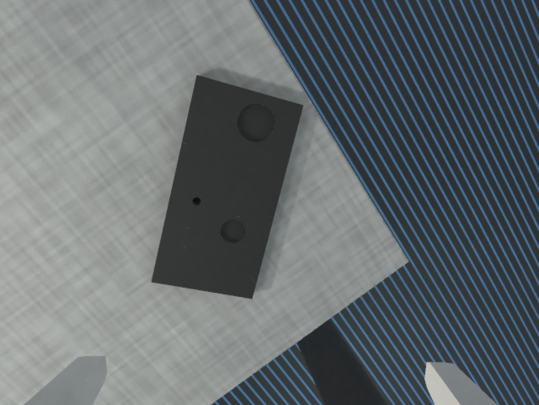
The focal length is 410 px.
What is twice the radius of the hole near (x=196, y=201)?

about 0.007 m

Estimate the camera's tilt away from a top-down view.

about 16 deg

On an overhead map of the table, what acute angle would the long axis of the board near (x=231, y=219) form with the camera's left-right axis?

about 75 deg

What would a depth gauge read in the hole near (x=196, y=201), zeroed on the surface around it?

about 0.009 m

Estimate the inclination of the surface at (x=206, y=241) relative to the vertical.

about 90 deg

